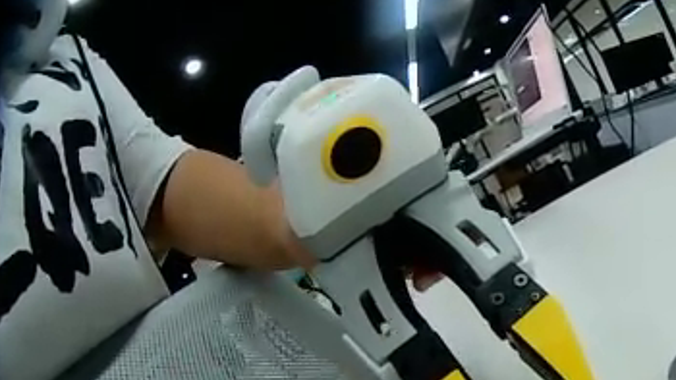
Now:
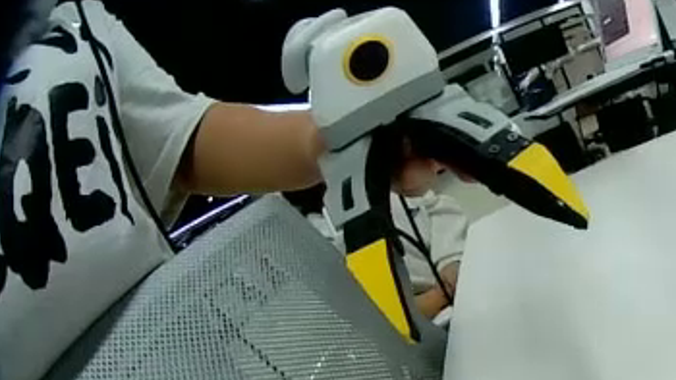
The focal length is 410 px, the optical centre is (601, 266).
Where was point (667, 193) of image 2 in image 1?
[584, 230]
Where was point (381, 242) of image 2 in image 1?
moved
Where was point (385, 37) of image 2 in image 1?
moved
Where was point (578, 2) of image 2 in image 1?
[493, 74]
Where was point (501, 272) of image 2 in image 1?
[449, 313]
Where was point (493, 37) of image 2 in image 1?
hidden
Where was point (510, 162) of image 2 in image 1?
moved
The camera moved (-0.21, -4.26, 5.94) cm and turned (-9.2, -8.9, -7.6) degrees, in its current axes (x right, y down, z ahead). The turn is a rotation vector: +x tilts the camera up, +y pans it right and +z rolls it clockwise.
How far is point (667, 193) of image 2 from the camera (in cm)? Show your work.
In image 1: (584, 230)
Lens distortion: small
With the camera's turn undone = (584, 230) rotated by (9.2, 8.9, 7.6) degrees = (658, 164)
Shift in y = 164 - 193 = -29 px
Pixels from centre = 164 - 266 = -102 px
Depth = (focal length · move down - pixels from centre · move ahead) / shift = (410 · (-4.26) - (-102) · 5.94) / (-29) = (-1746.6 - (-605.88)) / (-29) = -1140.72 / (-29) = 39.3 cm
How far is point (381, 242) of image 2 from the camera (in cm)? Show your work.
In image 1: it moved, so can't triangulate
Estimated depth ≈ 15.5 cm
